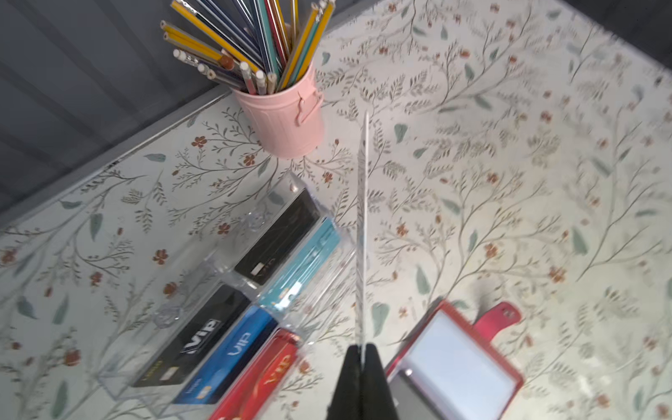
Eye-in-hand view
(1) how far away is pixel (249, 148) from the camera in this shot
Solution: I'd say 39.0 centimeters.
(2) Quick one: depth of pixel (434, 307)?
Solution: Depth: 30.7 centimeters.
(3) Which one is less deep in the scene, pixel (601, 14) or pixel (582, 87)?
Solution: That would be pixel (582, 87).
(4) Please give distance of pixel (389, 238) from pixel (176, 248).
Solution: Roughly 25.1 centimeters in a straight line.
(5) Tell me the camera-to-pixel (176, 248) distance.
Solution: The camera is 35.1 centimeters from pixel (176, 248).
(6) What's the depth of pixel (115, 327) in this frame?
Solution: Depth: 32.8 centimeters.
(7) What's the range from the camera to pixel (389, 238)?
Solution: Maybe 33.6 centimeters.
